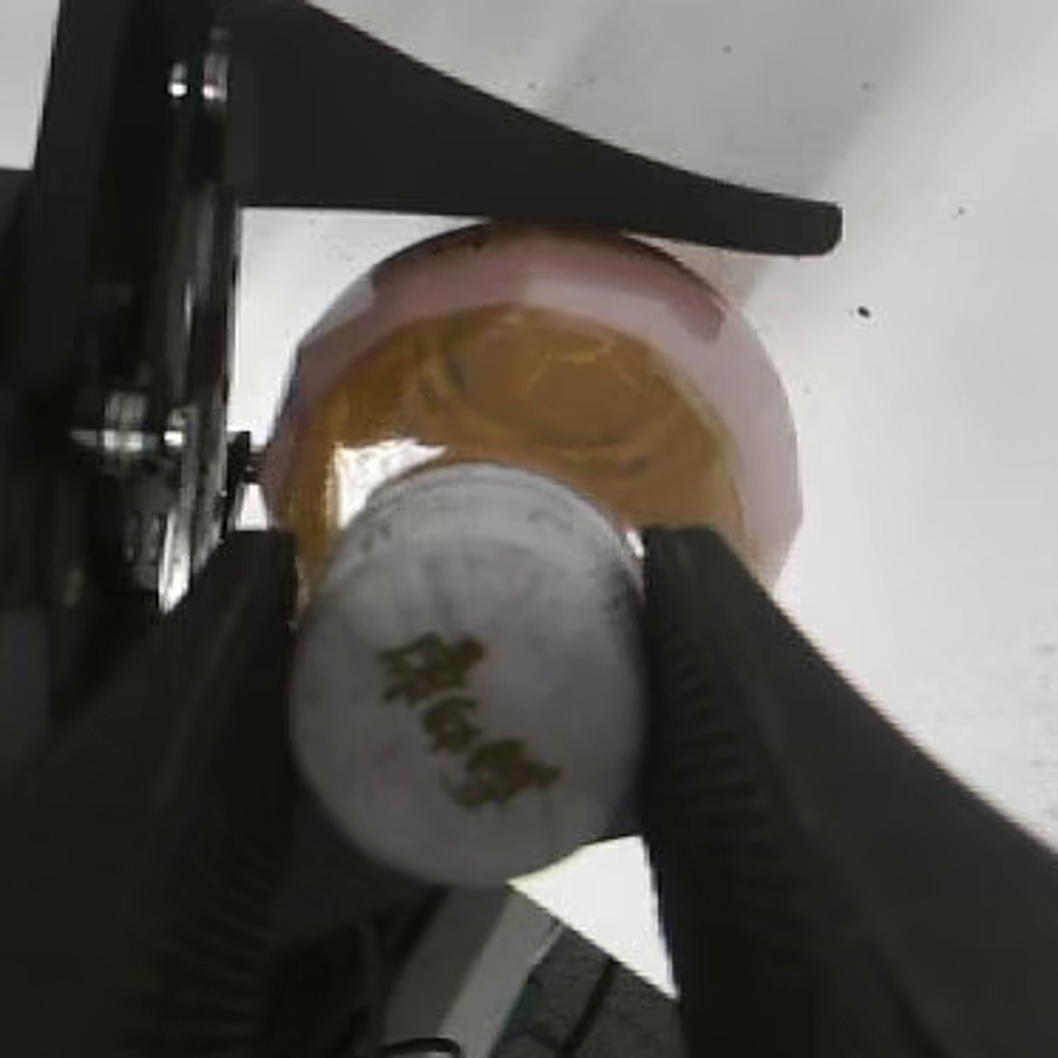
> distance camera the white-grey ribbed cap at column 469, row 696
~10.4 cm.
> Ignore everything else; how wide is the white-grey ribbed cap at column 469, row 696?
~2.7 cm.
